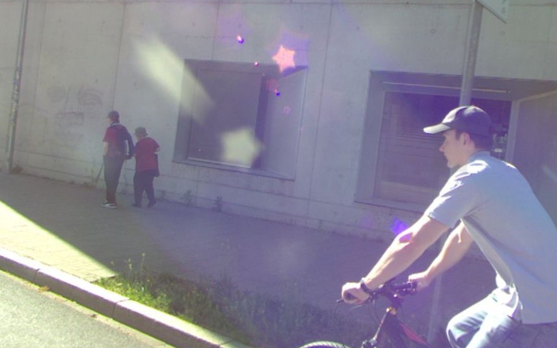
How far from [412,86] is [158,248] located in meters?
4.95

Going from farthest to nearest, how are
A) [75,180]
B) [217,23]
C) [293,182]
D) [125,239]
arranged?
[75,180]
[217,23]
[293,182]
[125,239]

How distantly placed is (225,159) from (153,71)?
2.32 meters

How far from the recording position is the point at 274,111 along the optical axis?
11883 millimetres

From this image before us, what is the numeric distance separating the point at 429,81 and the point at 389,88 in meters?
0.83

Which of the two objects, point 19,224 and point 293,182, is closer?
point 19,224

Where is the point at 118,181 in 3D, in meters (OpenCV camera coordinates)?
(-2.76, 0.12, 11.31)

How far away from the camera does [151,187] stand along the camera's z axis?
1159 cm

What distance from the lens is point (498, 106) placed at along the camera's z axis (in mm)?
11546

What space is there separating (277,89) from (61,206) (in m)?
4.21

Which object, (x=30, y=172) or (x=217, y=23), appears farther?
(x=30, y=172)

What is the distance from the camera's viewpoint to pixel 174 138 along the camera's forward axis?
41.3 feet

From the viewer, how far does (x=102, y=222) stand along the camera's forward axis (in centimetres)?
960

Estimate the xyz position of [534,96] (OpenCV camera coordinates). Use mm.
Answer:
(3862, -1125, 9451)

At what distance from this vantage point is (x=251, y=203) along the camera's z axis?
458 inches

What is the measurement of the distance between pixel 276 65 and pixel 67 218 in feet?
14.1

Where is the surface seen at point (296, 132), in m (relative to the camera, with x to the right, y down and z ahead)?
(0.32, -0.70, 11.22)

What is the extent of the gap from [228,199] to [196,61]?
2.65 m

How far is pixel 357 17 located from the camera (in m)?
10.6

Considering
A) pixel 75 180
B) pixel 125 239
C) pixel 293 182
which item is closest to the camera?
pixel 125 239

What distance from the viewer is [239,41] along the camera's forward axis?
11.8 meters

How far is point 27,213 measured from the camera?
383 inches

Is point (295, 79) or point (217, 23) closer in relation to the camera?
point (295, 79)
